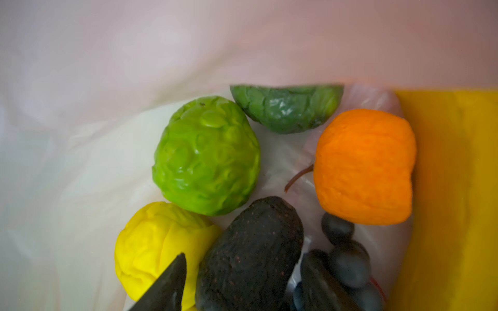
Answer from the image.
The straight-line distance between the gripper tips and the dark green fruit seen at (289, 110) is 8.2 cm.
My fingers reach the avocado seen at (248, 263) once I move 0.3 cm to the right, 0.6 cm up and 0.4 cm back.
The banana seen at (448, 275) lies at roughly 7.1 cm from the camera.
Horizontally, the lemon seen at (165, 231) is offset from the gripper to the left.
The approach-axis offset between the TCP and the lemon seen at (165, 231) is 2.3 cm.
